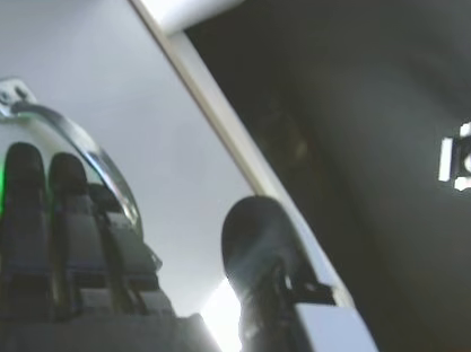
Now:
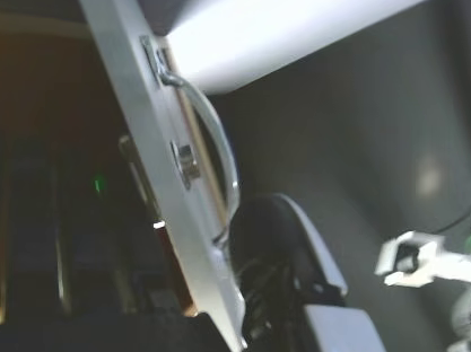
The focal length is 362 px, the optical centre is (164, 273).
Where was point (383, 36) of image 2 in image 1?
out of view
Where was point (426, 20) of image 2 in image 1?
out of view
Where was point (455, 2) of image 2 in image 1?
out of view
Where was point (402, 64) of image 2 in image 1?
out of view
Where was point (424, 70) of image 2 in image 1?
out of view
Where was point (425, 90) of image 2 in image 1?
out of view
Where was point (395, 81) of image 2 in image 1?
out of view
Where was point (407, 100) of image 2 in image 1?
out of view
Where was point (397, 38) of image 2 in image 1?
out of view
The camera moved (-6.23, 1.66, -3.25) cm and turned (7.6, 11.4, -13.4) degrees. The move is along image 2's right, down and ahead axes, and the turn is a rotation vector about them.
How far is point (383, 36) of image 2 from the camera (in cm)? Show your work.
Match in image 1: out of view, so can't triangulate
Depth by eye: about 67.1 cm
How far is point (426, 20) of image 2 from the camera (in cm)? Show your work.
Match in image 1: out of view, so can't triangulate
Depth by eye: about 63.4 cm
